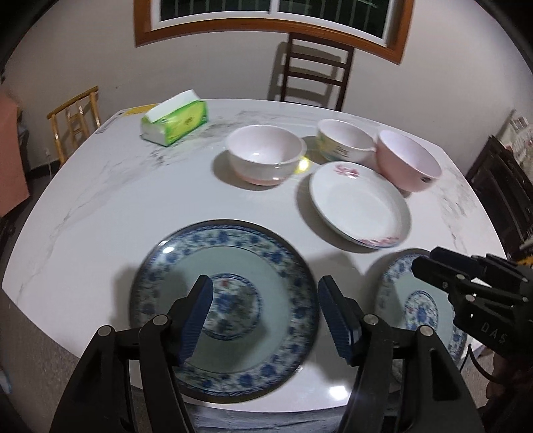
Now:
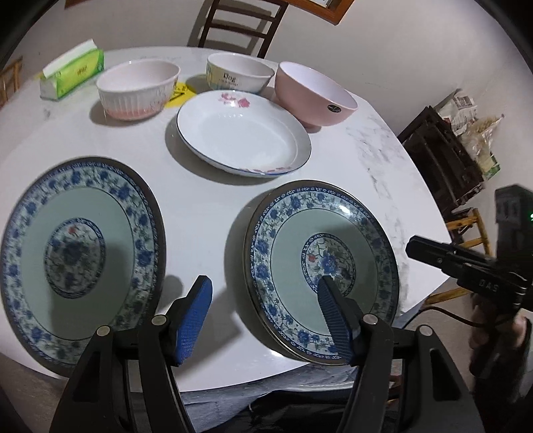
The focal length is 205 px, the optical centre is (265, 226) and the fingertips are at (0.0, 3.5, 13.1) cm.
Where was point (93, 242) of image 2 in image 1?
[249, 296]
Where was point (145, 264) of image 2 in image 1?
[301, 316]
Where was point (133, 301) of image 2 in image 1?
[289, 344]
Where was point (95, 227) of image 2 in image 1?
[249, 283]
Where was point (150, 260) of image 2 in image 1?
[306, 314]
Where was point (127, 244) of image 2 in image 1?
[282, 300]
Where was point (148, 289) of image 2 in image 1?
[304, 335]
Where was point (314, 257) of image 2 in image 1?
[411, 310]
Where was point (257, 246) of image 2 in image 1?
[378, 303]
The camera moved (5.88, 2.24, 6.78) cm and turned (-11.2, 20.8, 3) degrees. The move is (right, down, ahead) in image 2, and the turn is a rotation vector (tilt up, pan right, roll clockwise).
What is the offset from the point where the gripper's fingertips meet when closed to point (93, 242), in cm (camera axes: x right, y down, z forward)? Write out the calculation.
Match in image 1: (249, 296)
Lens distortion: too large to triangulate
Estimated depth ≈ 12.8 cm
Right of the camera ≈ -14.6 cm
Down from the camera ≈ 1.4 cm
Offset = (right, down, depth) − fingertips = (-14.6, 1.4, 12.8) − (0.0, 3.5, 13.1) = (-14.6, -2.1, -0.3) cm
Is that point where the fingertips would close? no
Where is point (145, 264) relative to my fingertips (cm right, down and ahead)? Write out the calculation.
Match in image 1: (301, 316)
Lens distortion: too large to triangulate
Estimated depth ≈ 13.5 cm
Right of the camera ≈ -9.2 cm
Down from the camera ≈ 2.9 cm
Offset = (right, down, depth) − fingertips = (-9.2, 2.9, 13.5) − (0.0, 3.5, 13.1) = (-9.2, -0.6, 0.4) cm
Is that point where the fingertips would close? no
